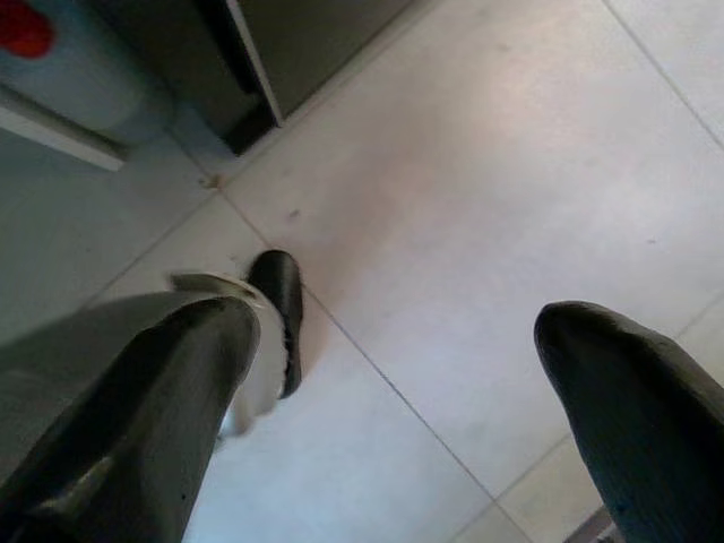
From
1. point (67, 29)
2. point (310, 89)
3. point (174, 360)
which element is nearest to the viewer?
point (174, 360)

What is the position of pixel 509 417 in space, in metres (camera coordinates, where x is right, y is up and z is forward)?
(0.205, -0.210, 0.638)

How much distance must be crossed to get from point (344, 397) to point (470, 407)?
0.17 metres

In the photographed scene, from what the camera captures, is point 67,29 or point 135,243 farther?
point 135,243

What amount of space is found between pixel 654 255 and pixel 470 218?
0.27 m

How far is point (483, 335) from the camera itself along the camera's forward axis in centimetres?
62.5

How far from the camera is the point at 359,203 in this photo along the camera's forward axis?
610 millimetres

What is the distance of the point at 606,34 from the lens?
0.61 metres

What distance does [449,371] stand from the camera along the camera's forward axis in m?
0.63

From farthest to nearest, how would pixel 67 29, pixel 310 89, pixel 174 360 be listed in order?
pixel 310 89, pixel 67 29, pixel 174 360

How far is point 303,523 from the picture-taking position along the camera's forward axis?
64.9 centimetres

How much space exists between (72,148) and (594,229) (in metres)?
0.66

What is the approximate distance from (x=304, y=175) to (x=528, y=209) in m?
0.30

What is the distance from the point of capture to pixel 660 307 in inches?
25.26

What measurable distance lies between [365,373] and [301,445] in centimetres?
13.6

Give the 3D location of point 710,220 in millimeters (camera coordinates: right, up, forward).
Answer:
(487, 67, 637)

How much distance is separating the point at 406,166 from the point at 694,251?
42.2cm

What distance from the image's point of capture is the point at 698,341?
0.65m

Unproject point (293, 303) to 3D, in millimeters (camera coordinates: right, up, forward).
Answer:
(-88, -46, 584)

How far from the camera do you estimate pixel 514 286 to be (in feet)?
2.04

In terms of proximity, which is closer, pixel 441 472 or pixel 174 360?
pixel 174 360

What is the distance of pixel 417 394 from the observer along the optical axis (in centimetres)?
63.4

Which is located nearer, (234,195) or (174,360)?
(174,360)
